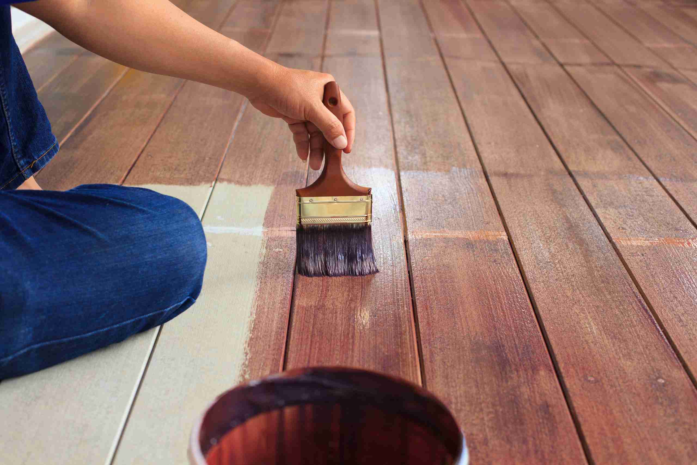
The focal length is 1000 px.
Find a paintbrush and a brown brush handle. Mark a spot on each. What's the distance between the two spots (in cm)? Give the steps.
Paintbrush: pixel (335, 216), depth ≈ 102.8 cm
Brown brush handle: pixel (332, 159), depth ≈ 100.6 cm
Offset across the image ≈ 5.7 cm
Depth offset = 102.8 - 100.6 = 2.2 cm
Total distance = √(offset across the image² + depth offset²) = √(5.7² + 2.2²) = 6.1 cm
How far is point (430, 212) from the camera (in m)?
1.200
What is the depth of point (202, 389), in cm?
91.1
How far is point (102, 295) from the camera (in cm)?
91.8
